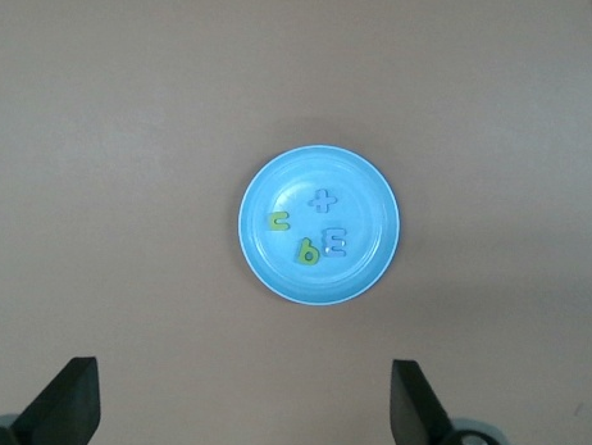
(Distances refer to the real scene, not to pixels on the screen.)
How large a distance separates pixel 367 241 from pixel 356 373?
6.89 inches

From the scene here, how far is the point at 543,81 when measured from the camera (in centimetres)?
64.2

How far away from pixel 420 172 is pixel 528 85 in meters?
0.179

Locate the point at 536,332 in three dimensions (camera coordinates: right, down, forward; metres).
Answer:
(0.314, 0.144, 0.666)

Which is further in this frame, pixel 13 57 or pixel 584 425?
pixel 584 425

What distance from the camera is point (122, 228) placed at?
63.9 centimetres

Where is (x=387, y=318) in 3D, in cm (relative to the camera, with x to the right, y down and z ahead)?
(11.9, 12.5, 65.8)

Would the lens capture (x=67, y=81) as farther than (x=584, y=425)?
No

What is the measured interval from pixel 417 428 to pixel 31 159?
0.642m

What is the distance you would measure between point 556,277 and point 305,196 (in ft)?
1.132

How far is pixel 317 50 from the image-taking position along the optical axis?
0.630 m

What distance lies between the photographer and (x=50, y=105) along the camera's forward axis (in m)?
0.625

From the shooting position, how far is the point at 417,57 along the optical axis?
2.084 ft

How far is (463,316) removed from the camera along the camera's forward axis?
66.2cm

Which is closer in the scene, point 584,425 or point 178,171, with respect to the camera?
point 178,171

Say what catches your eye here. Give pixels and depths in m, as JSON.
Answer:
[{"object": "blue plate", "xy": [374, 259], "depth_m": 0.635}]

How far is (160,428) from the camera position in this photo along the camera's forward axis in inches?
26.01

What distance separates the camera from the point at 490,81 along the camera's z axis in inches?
25.20
